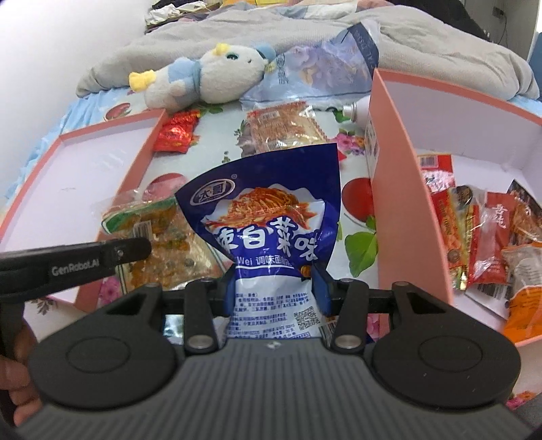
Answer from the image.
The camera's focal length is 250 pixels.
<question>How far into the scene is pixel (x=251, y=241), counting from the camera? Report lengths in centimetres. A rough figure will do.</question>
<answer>I'd say 14 centimetres.</answer>
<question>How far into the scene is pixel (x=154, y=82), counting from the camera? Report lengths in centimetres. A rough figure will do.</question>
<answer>I'd say 37 centimetres.</answer>
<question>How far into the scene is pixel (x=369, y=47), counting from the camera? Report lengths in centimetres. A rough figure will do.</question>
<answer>I'd say 32 centimetres.</answer>
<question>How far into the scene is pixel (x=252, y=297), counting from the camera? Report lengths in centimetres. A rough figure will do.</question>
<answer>I'd say 12 centimetres.</answer>
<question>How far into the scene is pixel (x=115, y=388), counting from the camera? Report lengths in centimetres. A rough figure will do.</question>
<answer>I'd say 3 centimetres.</answer>
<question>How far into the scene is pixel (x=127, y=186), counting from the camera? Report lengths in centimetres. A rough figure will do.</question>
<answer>I'd say 29 centimetres.</answer>
